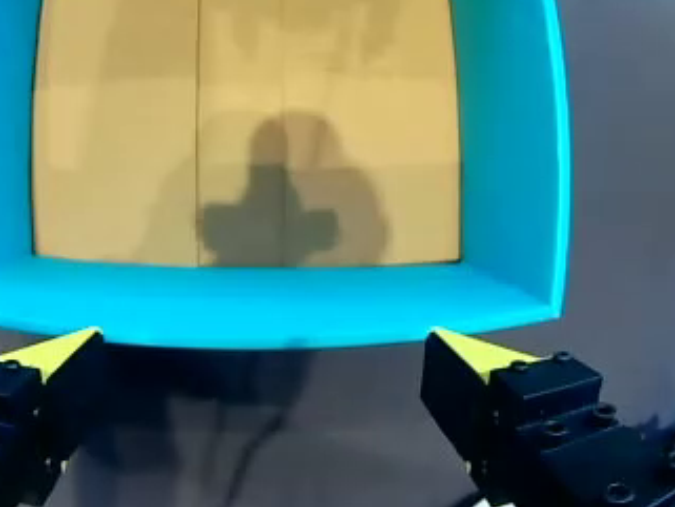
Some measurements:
From the camera, how far is pixel (419, 15)?
0.324m, roughly.
So how far away from us is pixel (13, 41) in this picture?
The camera is 0.243m from pixel (13, 41).
Find the distance between pixel (366, 354) and pixel (13, 41).
About 0.385m apart.
Camera-to-pixel (366, 354) range?
It's 0.375m away.
Estimate depth: pixel (76, 175).
Estimated at 0.305m.
Pixel (467, 106) vs pixel (255, 346): is the first one farther from the camera? Return a boolean.
True
What depth does the camera see pixel (200, 251) at?
It's about 0.332m away.
